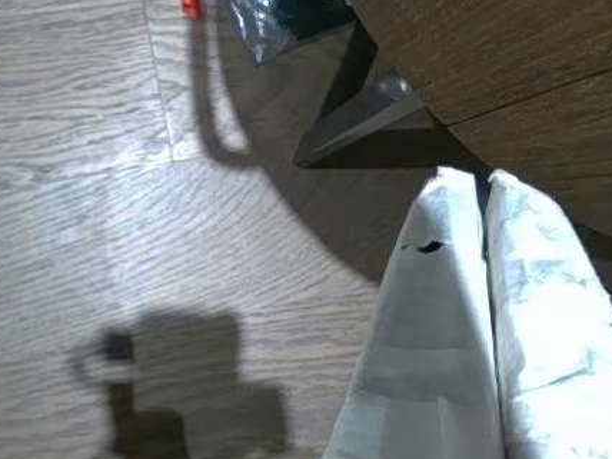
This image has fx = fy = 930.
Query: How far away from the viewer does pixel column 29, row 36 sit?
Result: 779 millimetres
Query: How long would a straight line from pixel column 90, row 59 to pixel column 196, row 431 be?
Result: 324 millimetres
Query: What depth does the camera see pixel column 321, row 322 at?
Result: 821 millimetres
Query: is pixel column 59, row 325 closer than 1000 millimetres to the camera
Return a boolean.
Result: True
